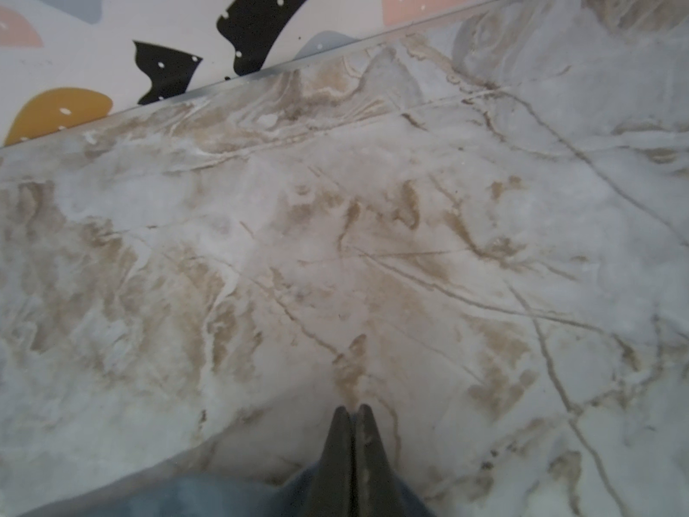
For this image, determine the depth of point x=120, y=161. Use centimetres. 12.4 centimetres
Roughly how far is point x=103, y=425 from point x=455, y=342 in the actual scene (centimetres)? 12.7 centimetres
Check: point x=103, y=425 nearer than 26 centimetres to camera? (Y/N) Y
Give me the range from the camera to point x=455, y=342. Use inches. 4.0 inches
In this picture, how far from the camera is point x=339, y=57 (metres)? 0.125 metres
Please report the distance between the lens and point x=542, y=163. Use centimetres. 10.9 centimetres
